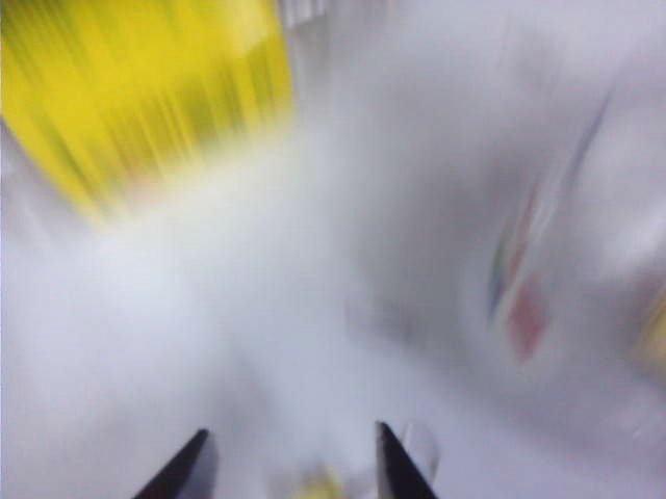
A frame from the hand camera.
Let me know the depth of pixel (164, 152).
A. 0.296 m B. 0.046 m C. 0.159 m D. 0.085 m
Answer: C
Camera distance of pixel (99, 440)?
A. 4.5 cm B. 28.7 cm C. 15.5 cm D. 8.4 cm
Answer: C
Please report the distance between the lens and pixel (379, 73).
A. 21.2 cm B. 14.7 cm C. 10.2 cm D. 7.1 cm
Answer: A
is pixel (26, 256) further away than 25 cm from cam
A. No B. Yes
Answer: A
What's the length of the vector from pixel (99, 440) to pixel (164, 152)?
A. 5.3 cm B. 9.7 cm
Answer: B
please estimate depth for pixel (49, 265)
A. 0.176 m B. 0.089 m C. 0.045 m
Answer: A
